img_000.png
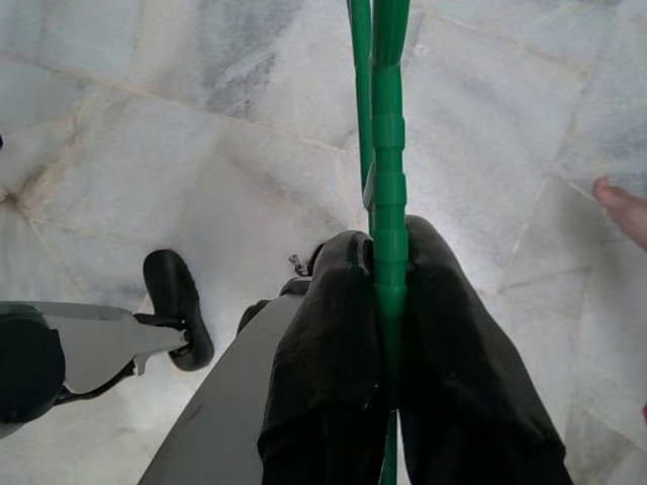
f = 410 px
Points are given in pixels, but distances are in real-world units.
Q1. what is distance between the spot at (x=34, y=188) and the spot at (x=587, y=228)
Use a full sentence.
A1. The estimated distance from the spot at (x=587, y=228) to the spot at (x=34, y=188) is 88.7 cm.

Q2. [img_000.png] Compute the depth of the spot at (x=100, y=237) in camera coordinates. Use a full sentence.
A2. The distance from the camera to the spot at (x=100, y=237) is 65.4 cm.

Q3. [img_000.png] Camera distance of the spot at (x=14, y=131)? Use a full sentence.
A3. Seen from the camera, the spot at (x=14, y=131) lies at a depth of 64.9 cm.

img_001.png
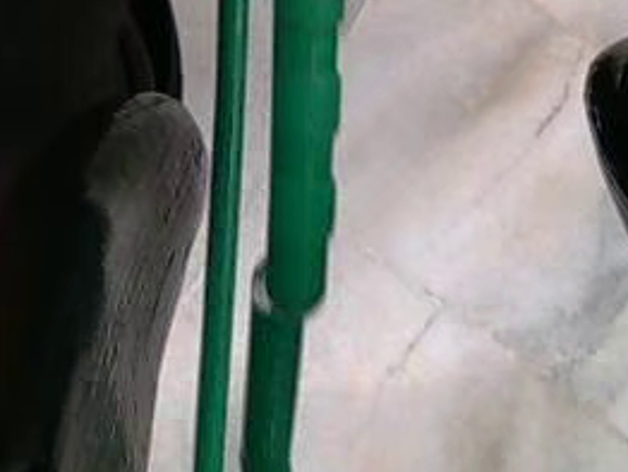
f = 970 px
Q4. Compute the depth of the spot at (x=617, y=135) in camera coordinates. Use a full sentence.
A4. From the lens, the spot at (x=617, y=135) is about 9.9 cm away.

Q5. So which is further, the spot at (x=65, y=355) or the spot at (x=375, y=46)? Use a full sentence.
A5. Comparing the spot at (x=65, y=355) with the spot at (x=375, y=46), the object at greater depth is the spot at (x=375, y=46).

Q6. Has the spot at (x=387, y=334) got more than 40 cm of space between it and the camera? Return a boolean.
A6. true

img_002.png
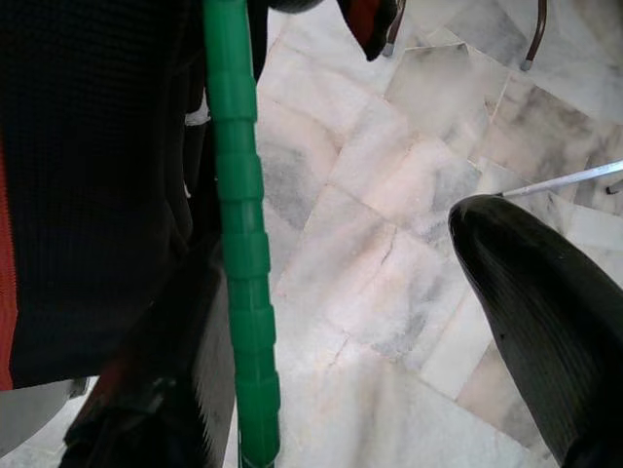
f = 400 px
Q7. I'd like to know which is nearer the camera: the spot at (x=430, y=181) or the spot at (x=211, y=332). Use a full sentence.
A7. Looking at the spot at (x=430, y=181) and the spot at (x=211, y=332), the camera sits closer to the spot at (x=211, y=332).

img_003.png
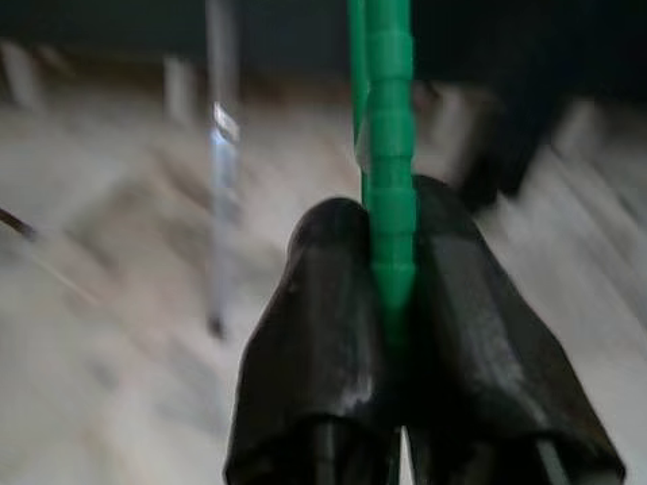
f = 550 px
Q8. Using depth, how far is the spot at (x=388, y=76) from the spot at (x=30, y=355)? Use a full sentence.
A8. A straight line from the spot at (x=388, y=76) to the spot at (x=30, y=355) would be 97.3 cm long.

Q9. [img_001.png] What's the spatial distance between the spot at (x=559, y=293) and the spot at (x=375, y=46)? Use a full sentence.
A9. The spot at (x=559, y=293) and the spot at (x=375, y=46) are 27.8 cm apart.

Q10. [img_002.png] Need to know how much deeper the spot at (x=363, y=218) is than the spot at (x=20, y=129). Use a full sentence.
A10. How much farther the spot at (x=363, y=218) is than the spot at (x=20, y=129) from the camera: 83.5 cm.

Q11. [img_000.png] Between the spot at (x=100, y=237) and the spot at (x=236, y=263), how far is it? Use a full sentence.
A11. The segment joining the spot at (x=236, y=263) and the spot at (x=100, y=237) has a length of 22.4 cm.

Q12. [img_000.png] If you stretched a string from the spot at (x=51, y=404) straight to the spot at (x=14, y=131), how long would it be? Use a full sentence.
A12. The actual distance between the spot at (x=51, y=404) and the spot at (x=14, y=131) is close to 51.3 cm.

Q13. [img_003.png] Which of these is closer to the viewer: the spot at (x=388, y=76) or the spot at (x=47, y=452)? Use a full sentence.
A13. Comparing the spot at (x=388, y=76) with the spot at (x=47, y=452), the nearer to the camera is the spot at (x=388, y=76).

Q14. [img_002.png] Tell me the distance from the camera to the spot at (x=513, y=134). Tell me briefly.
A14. The camera depth at the spot at (x=513, y=134) is 109.9 cm.

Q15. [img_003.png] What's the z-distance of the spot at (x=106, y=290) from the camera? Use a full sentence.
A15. The range from the camera to the spot at (x=106, y=290) is 100.0 cm.

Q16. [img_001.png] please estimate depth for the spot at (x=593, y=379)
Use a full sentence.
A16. In camera coordinates, the spot at (x=593, y=379) has a depth of 91.1 cm.

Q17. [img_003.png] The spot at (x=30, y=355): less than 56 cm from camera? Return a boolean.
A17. false

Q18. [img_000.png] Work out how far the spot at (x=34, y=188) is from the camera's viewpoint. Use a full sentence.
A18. In camera coordinates, the spot at (x=34, y=188) has a depth of 65.2 cm.

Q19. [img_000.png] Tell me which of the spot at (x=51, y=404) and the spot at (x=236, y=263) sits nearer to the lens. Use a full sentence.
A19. Comparing the spot at (x=51, y=404) and the spot at (x=236, y=263), the smaller distance from the camera belongs to the spot at (x=51, y=404).

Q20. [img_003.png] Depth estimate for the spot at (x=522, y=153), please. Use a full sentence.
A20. The distance from the camera to the spot at (x=522, y=153) is 91.2 cm.

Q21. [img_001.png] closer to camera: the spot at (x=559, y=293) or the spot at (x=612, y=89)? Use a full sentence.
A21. Comparing the spot at (x=559, y=293) with the spot at (x=612, y=89), the nearer to the camera is the spot at (x=612, y=89).

